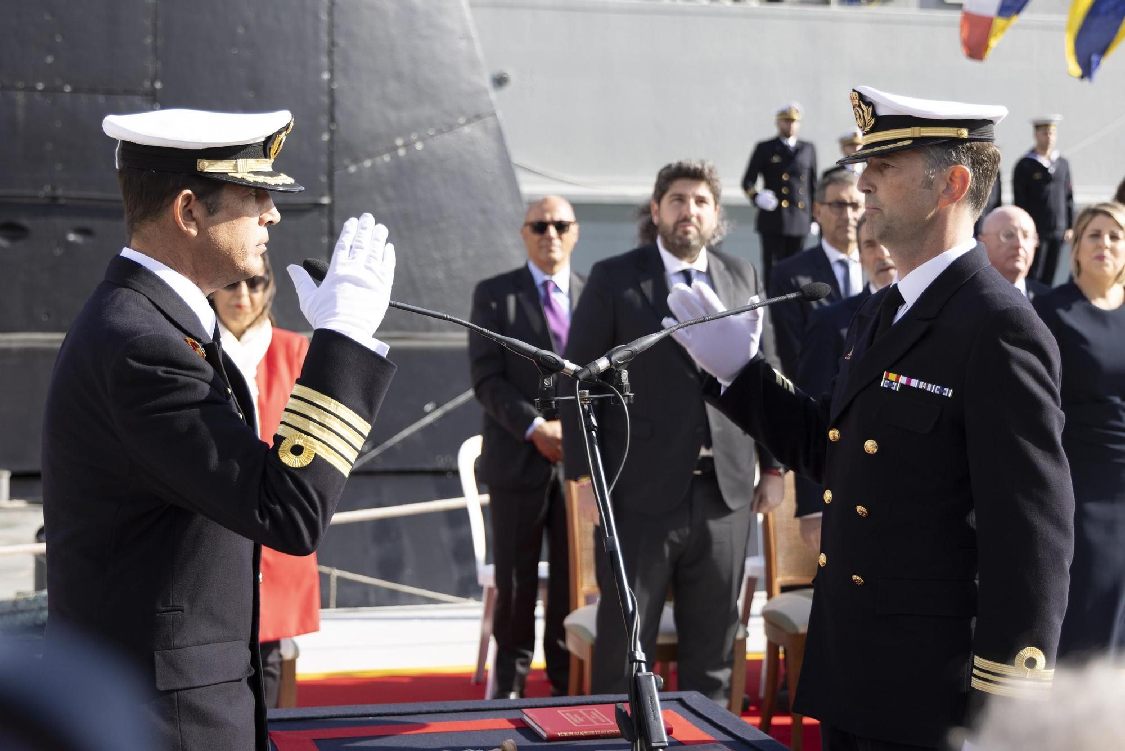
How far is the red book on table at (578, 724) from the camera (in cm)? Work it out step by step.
Edges: (523, 720), (615, 716)
Real size ~ 16.7 cm
Apparent size = sqrt((615 - 523)**2 + (720 - 716)**2) = 92 px
Focal length ~ 1220 px
Distance = focal length * real size / apparent size = 1220 * 16.7 / 92 = 221.5 cm
